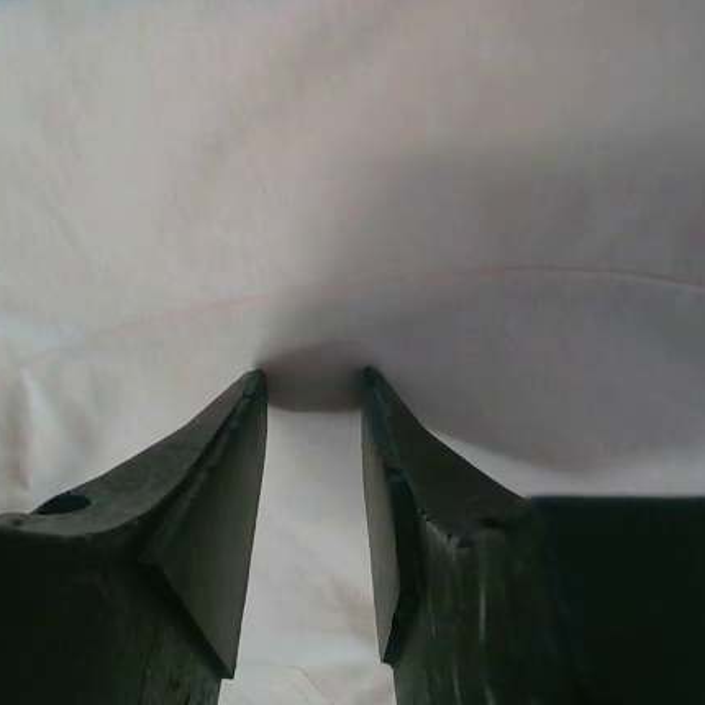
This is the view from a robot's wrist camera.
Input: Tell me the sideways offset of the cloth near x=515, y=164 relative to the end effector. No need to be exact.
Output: The sideways correction needed to align the end effector with the cloth near x=515, y=164 is 40 mm right.
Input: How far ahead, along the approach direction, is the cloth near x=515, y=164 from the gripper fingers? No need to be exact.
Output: Ignoring sideways offset, the cloth near x=515, y=164 is ahead of the fingertips along the gripper's axis by 20 mm.
